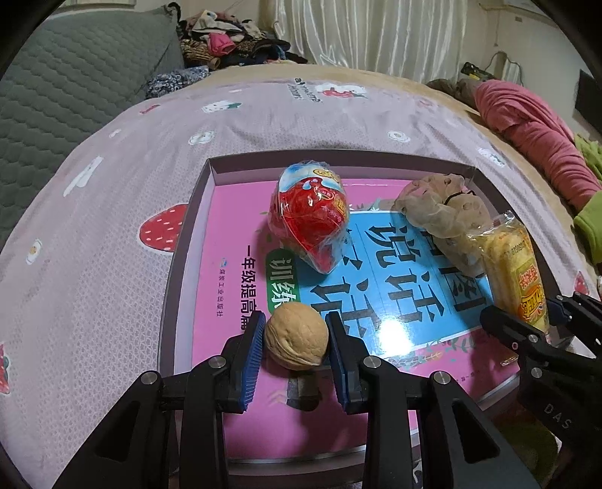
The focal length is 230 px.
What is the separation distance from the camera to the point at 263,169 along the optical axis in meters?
0.199

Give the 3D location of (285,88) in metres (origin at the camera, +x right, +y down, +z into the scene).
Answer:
(-0.028, -0.390, 0.433)

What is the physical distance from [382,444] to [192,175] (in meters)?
0.250

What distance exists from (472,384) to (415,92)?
1.004 meters

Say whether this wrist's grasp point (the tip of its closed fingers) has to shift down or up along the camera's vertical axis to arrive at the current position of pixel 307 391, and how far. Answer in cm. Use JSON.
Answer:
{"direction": "down", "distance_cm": 3.5}

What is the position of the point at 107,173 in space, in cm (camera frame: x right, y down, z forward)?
(-26.2, -11.5, 22.3)

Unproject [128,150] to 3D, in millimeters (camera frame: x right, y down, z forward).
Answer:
(-259, -164, 257)

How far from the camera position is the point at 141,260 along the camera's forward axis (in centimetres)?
15.1

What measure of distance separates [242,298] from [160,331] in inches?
2.17

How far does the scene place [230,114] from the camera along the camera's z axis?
31.0 cm

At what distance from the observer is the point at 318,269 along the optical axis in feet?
0.444

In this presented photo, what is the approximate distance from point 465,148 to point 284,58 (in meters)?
1.640

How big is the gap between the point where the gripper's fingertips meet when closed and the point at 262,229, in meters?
0.074

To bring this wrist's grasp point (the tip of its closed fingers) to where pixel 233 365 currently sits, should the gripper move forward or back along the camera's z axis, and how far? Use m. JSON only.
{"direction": "back", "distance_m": 0.052}

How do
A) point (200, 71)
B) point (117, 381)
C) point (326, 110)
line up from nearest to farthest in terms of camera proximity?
point (117, 381) < point (326, 110) < point (200, 71)

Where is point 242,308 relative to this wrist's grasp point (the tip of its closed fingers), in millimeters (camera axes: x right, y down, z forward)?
(-33, -4, 4)

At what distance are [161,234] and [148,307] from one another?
0.067 meters

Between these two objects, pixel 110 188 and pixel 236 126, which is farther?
pixel 236 126

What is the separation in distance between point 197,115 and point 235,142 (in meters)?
0.163

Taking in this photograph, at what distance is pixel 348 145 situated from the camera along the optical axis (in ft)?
0.781

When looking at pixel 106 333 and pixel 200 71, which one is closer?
pixel 106 333

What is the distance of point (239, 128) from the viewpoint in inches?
10.52

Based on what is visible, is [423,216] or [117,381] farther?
[423,216]

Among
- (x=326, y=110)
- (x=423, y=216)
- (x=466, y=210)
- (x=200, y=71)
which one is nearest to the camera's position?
(x=466, y=210)

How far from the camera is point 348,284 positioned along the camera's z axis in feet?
0.477

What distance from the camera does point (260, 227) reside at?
172 mm

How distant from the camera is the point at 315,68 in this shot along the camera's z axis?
0.847m
